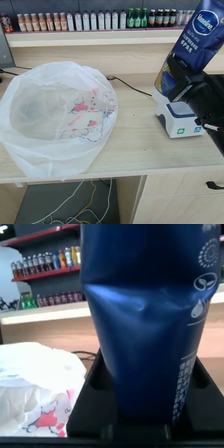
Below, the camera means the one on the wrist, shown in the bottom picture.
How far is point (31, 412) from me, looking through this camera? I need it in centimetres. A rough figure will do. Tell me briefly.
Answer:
It's 41 cm away.
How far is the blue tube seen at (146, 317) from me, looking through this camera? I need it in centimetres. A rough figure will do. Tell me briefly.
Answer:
It's 5 cm away.
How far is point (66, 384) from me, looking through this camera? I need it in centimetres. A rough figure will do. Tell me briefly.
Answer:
It's 36 cm away.
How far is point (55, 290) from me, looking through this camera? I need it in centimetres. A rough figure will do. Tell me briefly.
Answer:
It's 196 cm away.
